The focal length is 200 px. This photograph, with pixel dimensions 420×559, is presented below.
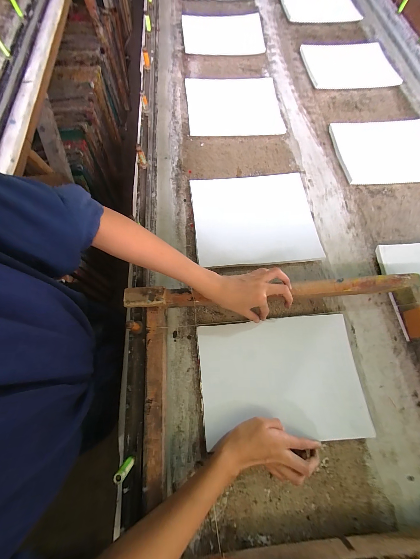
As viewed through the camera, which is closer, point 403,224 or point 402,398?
point 402,398

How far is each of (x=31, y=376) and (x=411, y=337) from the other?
554mm

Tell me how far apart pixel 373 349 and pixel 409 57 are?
1.010 m

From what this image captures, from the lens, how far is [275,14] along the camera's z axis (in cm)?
79.6

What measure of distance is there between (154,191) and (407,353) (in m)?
0.625

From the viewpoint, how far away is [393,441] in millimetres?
335

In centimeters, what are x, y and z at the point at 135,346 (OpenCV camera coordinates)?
(-12.7, 11.6, 34.6)

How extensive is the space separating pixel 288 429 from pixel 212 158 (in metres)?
0.606

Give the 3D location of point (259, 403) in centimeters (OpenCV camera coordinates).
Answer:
(8.3, 20.8, 33.9)

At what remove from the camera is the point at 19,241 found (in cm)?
19.5

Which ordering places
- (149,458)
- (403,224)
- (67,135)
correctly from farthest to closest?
1. (67,135)
2. (403,224)
3. (149,458)

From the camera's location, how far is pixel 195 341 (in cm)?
38.0

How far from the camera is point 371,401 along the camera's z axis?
1.170ft

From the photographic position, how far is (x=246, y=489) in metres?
0.310

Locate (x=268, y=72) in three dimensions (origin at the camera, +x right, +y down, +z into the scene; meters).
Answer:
(0.194, -0.684, 0.664)

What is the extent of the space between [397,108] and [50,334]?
1011 mm

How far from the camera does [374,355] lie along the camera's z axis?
37.7 centimetres

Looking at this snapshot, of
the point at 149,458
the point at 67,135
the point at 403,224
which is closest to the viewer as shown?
the point at 149,458

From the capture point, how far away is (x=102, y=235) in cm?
27.9

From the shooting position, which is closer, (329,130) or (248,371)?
(248,371)

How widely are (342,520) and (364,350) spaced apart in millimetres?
258

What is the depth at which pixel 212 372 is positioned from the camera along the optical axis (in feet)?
1.155

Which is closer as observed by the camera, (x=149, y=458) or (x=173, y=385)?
(x=149, y=458)
